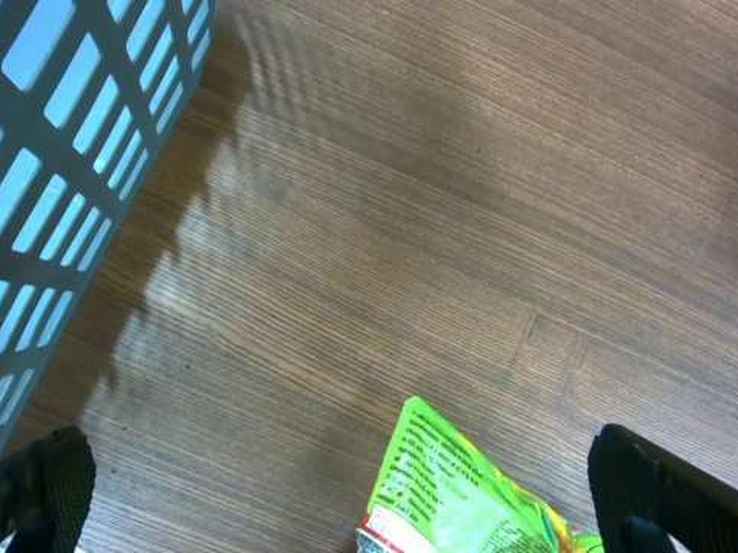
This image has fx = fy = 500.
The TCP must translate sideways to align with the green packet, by 5.2 centimeters to the right.
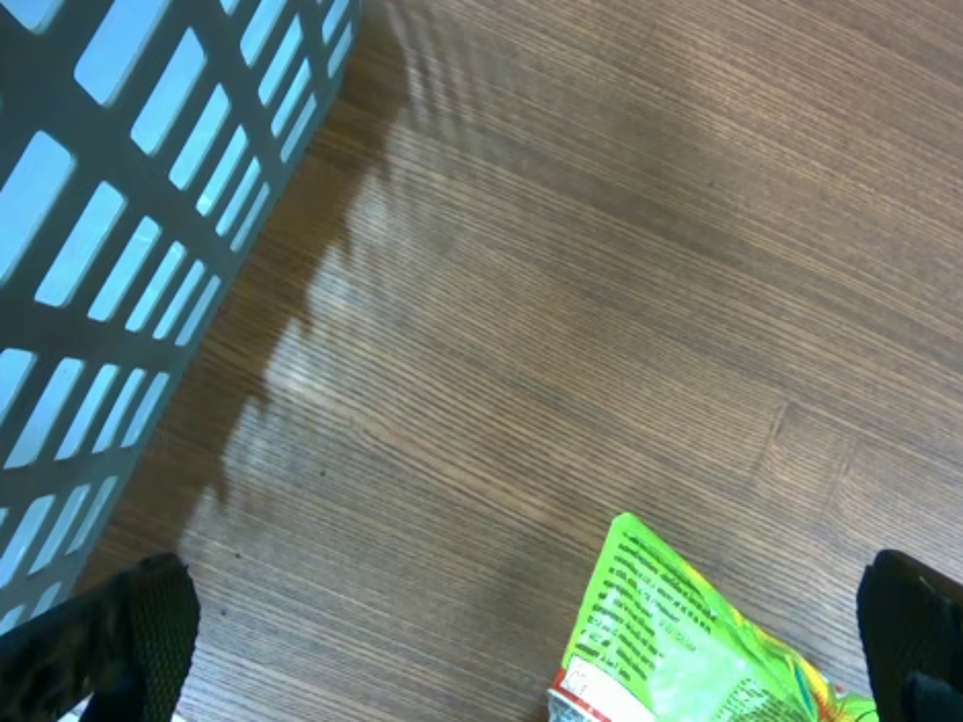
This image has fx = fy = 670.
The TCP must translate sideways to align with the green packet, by 5.2 centimeters to the right.
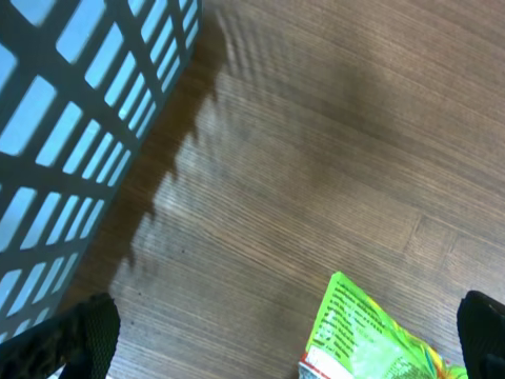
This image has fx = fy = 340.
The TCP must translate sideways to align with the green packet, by 5.2 centimeters to the right.
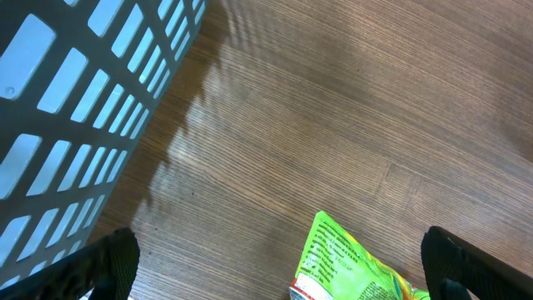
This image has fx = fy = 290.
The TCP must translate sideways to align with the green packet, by 5.2 centimeters to the right.
